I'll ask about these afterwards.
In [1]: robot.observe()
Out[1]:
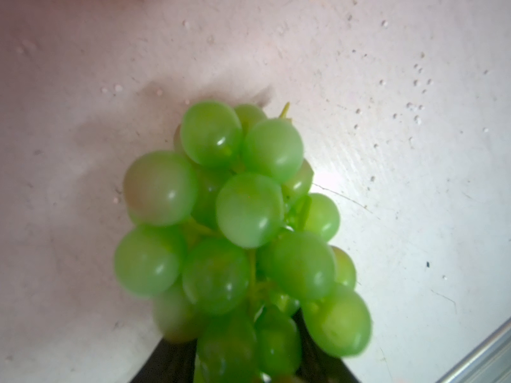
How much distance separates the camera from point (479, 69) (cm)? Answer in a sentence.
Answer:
In this image, the depth of point (479, 69) is roughly 12.5 centimeters.
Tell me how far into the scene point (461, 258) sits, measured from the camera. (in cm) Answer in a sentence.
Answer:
From the lens, point (461, 258) is about 15.3 centimeters away.
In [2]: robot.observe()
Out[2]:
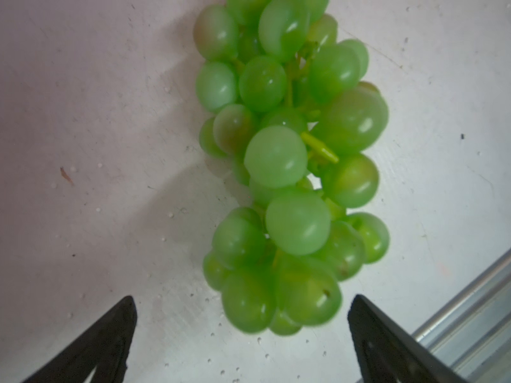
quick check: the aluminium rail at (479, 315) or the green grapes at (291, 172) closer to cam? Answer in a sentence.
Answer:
Out of the aluminium rail at (479, 315) and the green grapes at (291, 172), closest to the camera is the green grapes.
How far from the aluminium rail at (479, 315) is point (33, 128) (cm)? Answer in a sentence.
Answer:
Point (33, 128) and the aluminium rail at (479, 315) sit about 31.8 centimeters from each other.
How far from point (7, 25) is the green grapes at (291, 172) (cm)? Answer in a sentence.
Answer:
Taking depth into account, the green grapes at (291, 172) and point (7, 25) are 14.1 centimeters apart.
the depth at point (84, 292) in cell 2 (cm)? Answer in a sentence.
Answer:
The estimated depth of point (84, 292) in cell 2 from the camera is 11.0 centimeters.
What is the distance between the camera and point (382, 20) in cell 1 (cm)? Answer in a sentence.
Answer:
Relative to the camera, point (382, 20) in cell 1 sits at a depth of 10.3 centimeters.
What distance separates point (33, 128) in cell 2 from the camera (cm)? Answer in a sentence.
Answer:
Point (33, 128) in cell 2 appears at a camera distance of 9.5 centimeters.
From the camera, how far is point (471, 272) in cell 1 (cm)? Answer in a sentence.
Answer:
The camera depth at point (471, 272) in cell 1 is 15.9 centimeters.
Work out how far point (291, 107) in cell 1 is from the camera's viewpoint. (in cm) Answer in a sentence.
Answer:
Seen from the camera, point (291, 107) in cell 1 lies at a depth of 9.9 centimeters.
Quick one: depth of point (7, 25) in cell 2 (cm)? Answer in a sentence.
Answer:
The camera is separated from point (7, 25) in cell 2 by 8.8 centimeters.
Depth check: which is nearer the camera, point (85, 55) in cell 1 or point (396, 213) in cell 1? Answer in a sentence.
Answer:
Measured from the camera, the closer of point (85, 55) in cell 1 and point (396, 213) in cell 1 is point (85, 55) in cell 1.
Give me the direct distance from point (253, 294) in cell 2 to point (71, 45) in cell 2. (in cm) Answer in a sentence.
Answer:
Measured point to point, point (253, 294) in cell 2 and point (71, 45) in cell 2 are 13.2 centimeters apart.
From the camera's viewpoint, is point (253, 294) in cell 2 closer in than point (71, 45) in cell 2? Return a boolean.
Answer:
true
